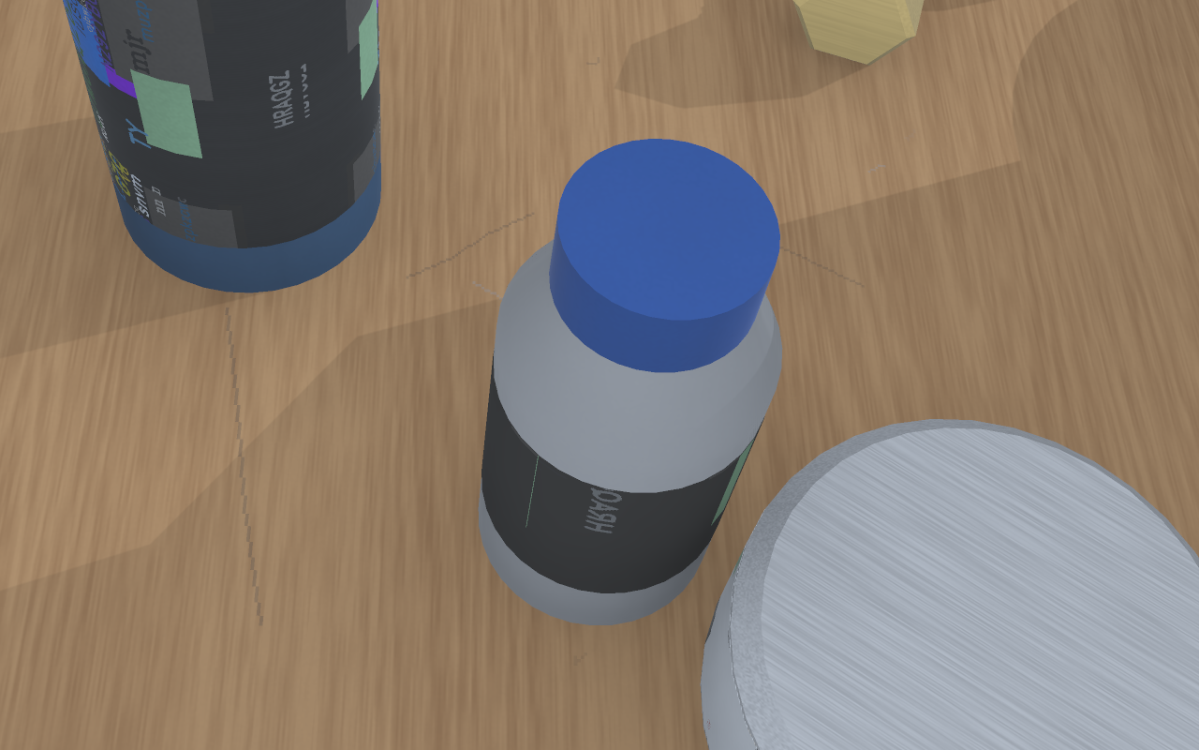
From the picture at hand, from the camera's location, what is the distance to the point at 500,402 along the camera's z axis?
0.712 feet

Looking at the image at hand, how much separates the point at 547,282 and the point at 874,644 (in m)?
0.077

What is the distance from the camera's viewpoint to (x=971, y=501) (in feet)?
0.782

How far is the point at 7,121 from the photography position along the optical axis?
0.981ft

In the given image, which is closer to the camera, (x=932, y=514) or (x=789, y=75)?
(x=932, y=514)

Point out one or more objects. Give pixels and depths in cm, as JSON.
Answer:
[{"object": "bottle", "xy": [629, 382], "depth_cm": 19.7}]

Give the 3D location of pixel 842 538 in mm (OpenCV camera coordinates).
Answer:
(39, 26, 232)

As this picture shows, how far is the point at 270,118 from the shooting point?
24.3 centimetres

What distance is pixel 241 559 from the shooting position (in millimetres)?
256

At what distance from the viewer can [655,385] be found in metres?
0.197

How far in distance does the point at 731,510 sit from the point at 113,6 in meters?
0.138

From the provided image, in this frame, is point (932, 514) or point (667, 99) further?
point (667, 99)

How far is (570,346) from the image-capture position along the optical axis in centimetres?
19.8

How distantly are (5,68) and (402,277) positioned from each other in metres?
0.099

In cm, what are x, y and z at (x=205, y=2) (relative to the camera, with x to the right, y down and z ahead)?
(-6.0, -5.6, 21.8)

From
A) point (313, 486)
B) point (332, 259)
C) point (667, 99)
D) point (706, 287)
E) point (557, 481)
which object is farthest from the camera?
point (667, 99)

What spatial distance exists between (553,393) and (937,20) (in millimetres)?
190

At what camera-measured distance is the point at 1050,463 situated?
0.244 meters
